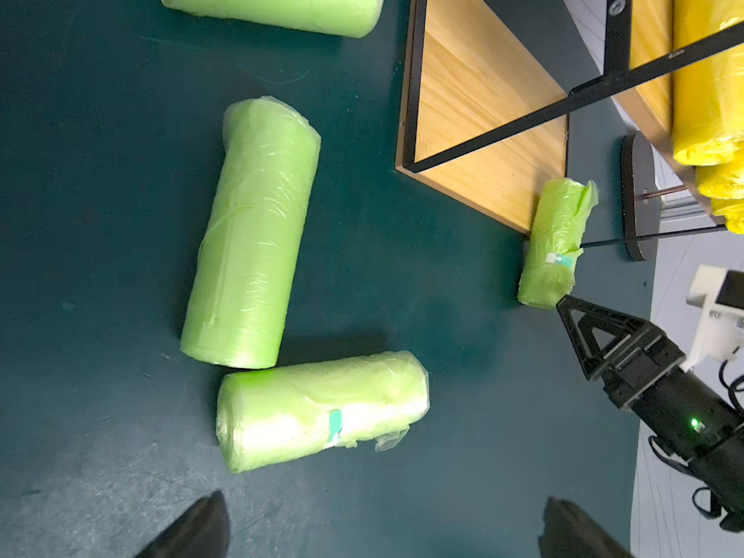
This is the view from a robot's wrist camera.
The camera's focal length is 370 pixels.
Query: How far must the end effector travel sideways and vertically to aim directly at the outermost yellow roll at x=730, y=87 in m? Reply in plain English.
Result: 0.18 m right and 0.10 m up should do it.
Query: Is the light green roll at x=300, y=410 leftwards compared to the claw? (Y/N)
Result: Y
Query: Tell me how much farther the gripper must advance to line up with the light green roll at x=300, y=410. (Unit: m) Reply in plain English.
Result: Around 0.10 m to go.
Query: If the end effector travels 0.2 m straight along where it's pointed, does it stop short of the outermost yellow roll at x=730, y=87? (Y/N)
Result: N
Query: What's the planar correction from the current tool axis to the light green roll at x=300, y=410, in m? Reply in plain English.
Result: The in-plane displacement from the gripper axis to the light green roll at x=300, y=410 amounts to 0.05 m left and 0.05 m down.
